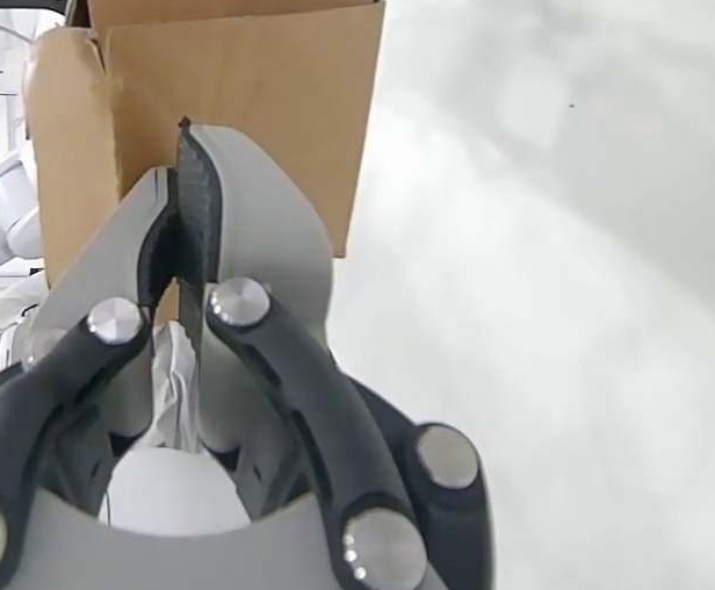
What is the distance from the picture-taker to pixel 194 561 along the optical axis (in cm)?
6.2

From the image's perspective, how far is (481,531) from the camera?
0.076 metres

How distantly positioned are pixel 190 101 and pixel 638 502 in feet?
0.805

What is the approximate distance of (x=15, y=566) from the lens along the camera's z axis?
5.6 centimetres

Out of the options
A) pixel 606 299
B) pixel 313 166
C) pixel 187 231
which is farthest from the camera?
pixel 606 299

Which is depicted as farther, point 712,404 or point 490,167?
point 490,167

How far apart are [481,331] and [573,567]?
11.5cm

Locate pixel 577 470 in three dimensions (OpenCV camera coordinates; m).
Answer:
(0.098, 0.076, 0.300)

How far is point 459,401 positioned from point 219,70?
28.1 cm

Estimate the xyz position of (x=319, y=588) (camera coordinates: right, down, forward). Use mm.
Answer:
(-4, 29, 64)

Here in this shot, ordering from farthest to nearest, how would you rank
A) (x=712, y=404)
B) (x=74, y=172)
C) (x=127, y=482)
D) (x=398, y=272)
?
1. (x=127, y=482)
2. (x=398, y=272)
3. (x=712, y=404)
4. (x=74, y=172)

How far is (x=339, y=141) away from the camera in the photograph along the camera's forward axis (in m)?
0.166

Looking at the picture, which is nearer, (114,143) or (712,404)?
(114,143)

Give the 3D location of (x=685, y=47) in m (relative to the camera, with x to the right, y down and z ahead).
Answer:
(0.122, -0.091, 0.214)

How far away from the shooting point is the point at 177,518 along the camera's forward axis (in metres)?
0.504

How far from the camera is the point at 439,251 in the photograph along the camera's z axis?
0.360 metres

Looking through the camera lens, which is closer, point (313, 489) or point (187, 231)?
point (313, 489)

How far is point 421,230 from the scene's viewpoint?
1.220ft

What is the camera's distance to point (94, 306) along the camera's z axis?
0.086 metres

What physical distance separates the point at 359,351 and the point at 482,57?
0.248 m

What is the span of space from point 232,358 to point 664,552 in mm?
241

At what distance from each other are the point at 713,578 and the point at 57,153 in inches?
10.76

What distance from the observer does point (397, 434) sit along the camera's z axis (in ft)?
0.274
